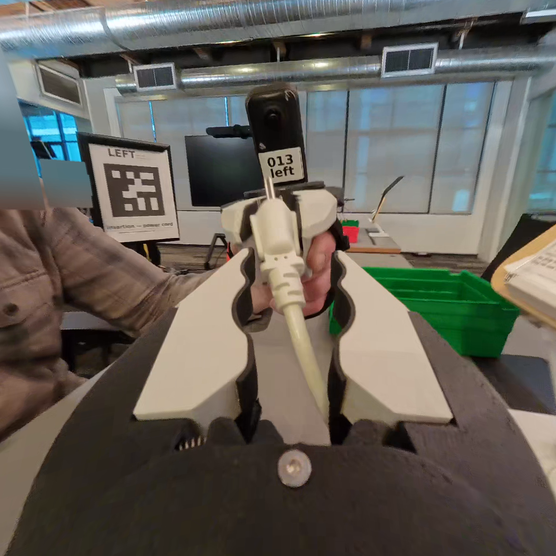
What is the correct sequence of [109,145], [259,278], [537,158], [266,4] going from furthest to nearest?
[537,158] → [266,4] → [109,145] → [259,278]

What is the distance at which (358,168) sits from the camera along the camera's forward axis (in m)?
4.933

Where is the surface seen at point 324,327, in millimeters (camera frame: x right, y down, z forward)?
(98, 103, 560)

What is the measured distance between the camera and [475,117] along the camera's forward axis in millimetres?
4303

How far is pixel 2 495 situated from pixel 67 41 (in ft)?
15.689

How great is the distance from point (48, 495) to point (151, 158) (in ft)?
3.306

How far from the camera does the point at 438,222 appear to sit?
4.770m

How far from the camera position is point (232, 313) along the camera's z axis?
3.62 inches

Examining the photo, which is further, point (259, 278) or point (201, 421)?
point (259, 278)

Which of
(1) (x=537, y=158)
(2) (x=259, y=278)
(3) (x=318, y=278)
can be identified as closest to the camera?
(2) (x=259, y=278)

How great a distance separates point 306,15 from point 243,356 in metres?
3.700

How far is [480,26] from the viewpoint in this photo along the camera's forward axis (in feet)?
11.748

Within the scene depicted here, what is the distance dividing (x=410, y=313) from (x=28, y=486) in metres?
0.372

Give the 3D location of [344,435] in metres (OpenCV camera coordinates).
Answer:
(0.072, 0.167, 0.285)

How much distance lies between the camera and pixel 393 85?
4411mm

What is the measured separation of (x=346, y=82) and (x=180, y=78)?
2.624 metres

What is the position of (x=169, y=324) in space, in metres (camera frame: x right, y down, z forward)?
(-0.034, 0.015, 0.088)

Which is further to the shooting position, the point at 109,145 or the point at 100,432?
the point at 109,145

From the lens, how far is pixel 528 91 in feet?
12.405

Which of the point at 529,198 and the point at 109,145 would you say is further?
the point at 529,198

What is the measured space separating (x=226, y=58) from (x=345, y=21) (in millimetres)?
2512

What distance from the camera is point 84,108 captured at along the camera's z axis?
519.9 cm

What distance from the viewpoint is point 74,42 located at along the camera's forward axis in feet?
11.037
